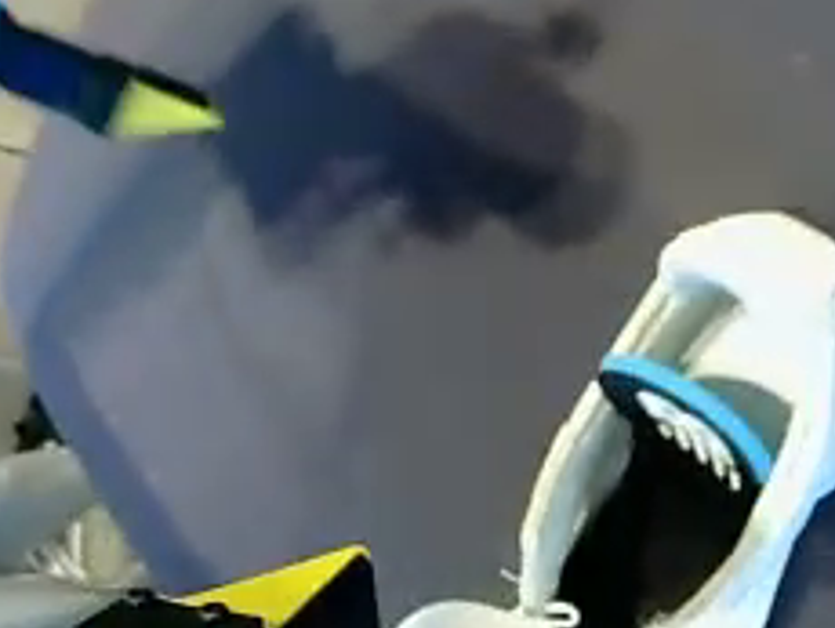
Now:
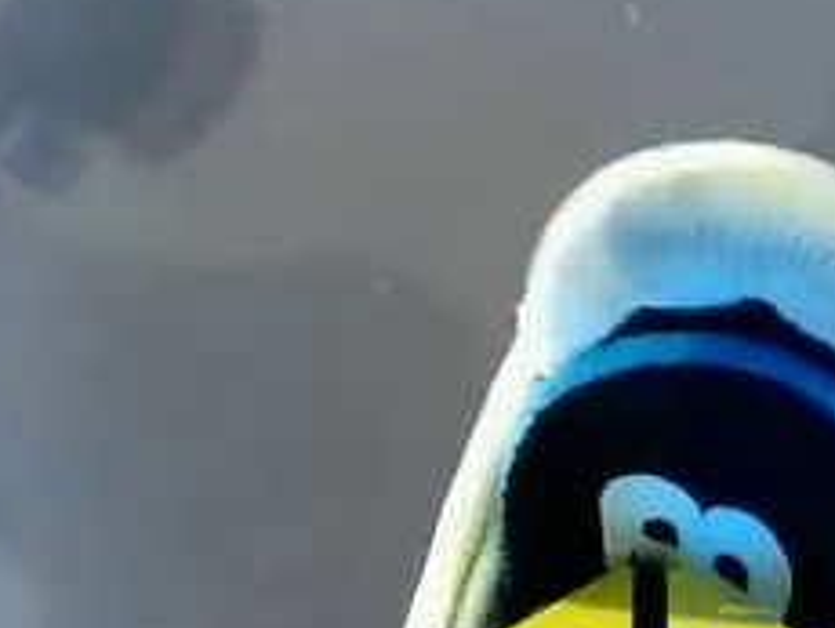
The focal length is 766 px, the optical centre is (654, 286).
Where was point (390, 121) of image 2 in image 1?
[634, 99]
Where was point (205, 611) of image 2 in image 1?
[467, 372]
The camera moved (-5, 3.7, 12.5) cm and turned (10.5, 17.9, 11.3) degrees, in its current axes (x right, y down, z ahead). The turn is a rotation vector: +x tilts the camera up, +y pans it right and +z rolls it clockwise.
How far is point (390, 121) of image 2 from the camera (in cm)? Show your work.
Same point in image 1: (634, 99)
Lens distortion: too large to triangulate
Depth ≈ 20.5 cm
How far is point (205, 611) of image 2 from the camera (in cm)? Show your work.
Same point in image 1: (467, 372)
Lens distortion: too large to triangulate
Depth ≈ 17.5 cm
